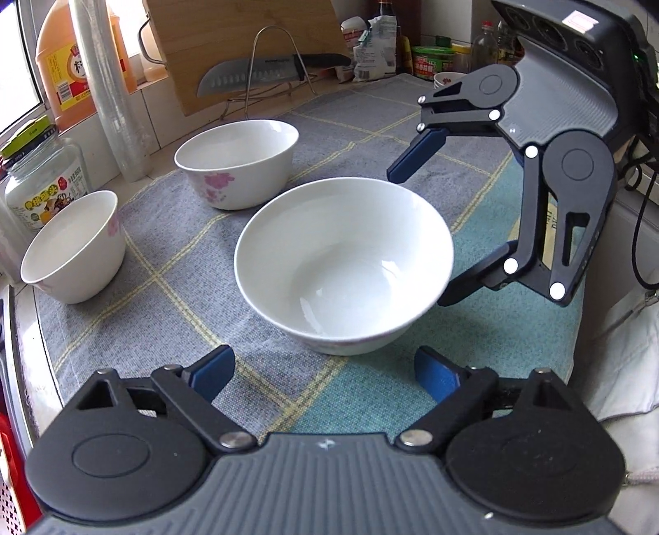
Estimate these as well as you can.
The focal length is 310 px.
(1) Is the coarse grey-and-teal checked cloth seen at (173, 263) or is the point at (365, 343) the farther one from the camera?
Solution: Farther: the coarse grey-and-teal checked cloth seen at (173, 263)
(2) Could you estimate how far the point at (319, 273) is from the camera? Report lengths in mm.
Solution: The camera is 185 millimeters from the point at (319, 273).
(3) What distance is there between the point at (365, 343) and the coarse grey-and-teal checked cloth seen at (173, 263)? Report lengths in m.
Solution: Around 0.170 meters, point to point.
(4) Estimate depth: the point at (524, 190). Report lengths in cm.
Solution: 12.4 centimeters from the camera.
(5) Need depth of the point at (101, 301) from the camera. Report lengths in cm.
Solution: 19.6 centimeters, roughly.
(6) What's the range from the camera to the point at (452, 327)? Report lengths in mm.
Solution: Its depth is about 165 millimeters.
